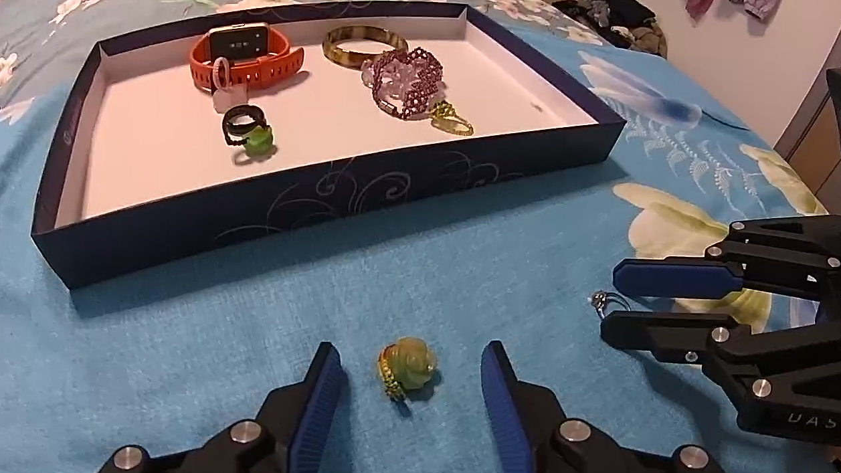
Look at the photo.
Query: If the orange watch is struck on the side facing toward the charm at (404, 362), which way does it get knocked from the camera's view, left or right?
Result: left
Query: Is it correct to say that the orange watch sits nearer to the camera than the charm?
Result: no
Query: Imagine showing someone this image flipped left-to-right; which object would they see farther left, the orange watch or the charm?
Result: the charm
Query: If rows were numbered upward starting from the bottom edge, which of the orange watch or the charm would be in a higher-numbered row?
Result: the orange watch
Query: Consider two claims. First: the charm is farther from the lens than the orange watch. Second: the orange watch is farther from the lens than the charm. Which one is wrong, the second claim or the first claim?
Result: the first claim
